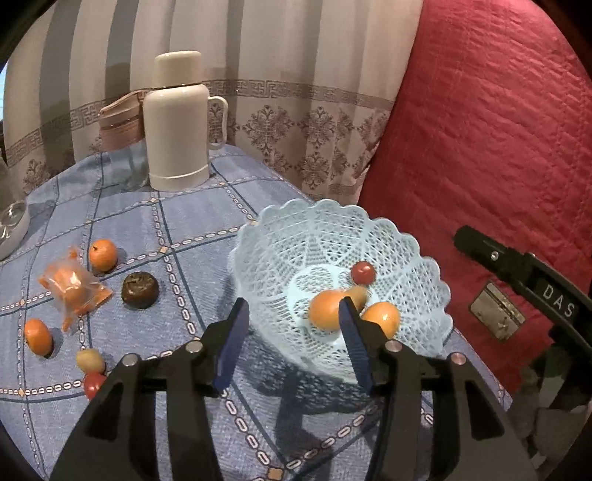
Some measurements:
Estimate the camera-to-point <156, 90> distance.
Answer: 25.3cm
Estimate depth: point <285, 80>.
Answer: 56.4cm
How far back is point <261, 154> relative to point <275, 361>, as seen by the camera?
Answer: 44.4cm
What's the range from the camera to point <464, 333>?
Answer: 73.2cm
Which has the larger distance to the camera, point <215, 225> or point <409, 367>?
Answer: point <215, 225>
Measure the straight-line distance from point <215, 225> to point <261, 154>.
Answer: 40.0cm
